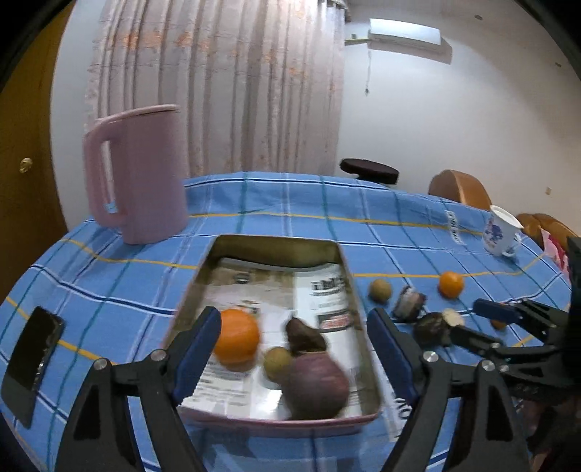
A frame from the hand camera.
farther target (the point at 234,95, the point at 359,141): the point at 359,141
the point at 374,116 distance to camera: 6.9 ft
camera-to-point at 455,332 distance: 0.5 ft
larger camera distance the point at 232,202 or the point at 443,93: the point at 443,93
the point at 352,130 depth: 7.5 ft
